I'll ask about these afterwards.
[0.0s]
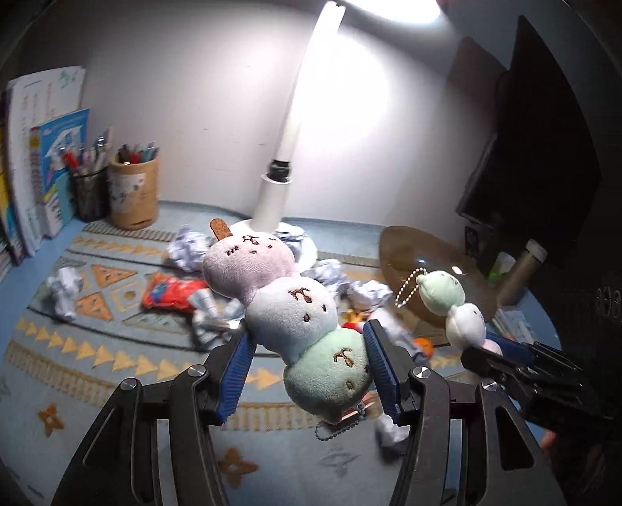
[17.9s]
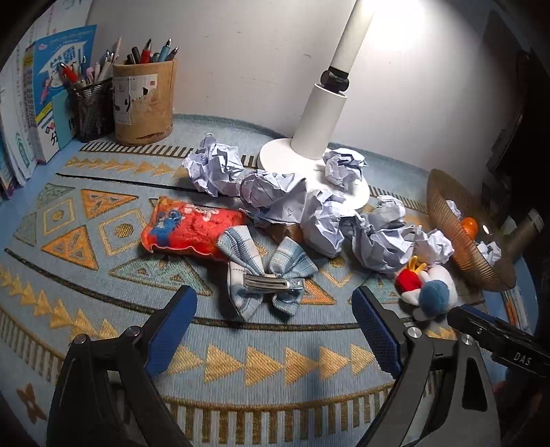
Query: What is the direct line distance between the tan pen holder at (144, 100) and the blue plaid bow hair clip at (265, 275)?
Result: Looks like 25.7 centimeters.
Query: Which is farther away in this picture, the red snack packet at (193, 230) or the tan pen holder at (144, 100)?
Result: The tan pen holder is farther.
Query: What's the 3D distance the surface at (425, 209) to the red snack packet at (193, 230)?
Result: 39.9 centimeters
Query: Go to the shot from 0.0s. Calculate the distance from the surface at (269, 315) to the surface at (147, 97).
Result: Around 45.4 centimeters, point to point.
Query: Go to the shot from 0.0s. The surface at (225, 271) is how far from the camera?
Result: It's 11.1 centimeters away.
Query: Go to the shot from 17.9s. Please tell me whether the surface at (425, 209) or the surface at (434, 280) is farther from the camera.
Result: The surface at (425, 209) is further.
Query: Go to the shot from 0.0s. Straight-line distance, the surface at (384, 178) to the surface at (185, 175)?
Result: Just about 39.8 centimeters.
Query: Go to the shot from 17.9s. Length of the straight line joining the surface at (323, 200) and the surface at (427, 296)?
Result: approx 13.8 centimeters
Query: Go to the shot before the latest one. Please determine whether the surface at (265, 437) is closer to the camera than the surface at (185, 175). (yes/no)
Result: yes
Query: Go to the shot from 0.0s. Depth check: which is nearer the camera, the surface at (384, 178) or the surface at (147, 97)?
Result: The surface at (147, 97) is nearer.
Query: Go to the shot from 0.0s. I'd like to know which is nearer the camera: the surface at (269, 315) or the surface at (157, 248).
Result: It's the surface at (269, 315).
